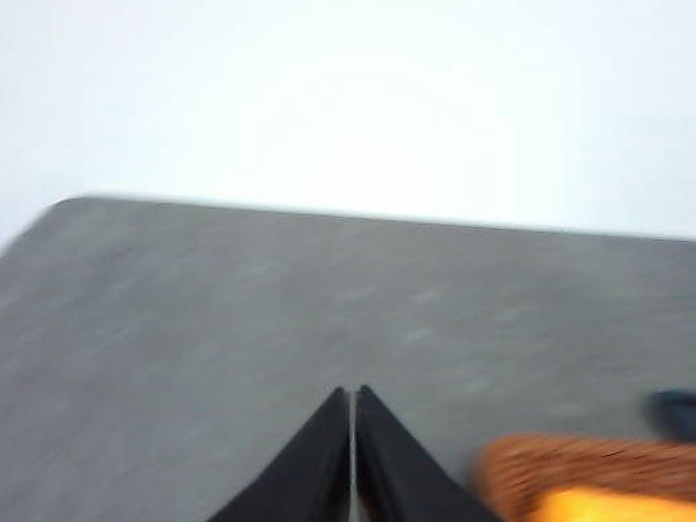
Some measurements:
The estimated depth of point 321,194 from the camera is 81 centimeters.
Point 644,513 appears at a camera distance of 35 centimeters.
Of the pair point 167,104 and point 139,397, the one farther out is point 167,104.
